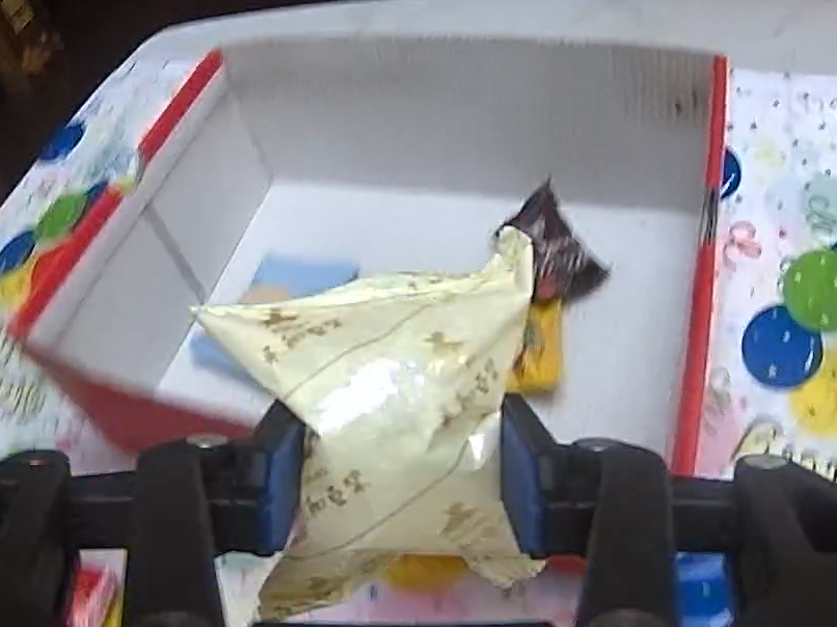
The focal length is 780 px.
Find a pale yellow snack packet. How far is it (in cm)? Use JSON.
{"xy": [395, 367], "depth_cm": 13.1}
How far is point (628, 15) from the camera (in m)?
0.542
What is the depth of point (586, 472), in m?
0.100
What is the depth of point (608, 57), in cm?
35.2
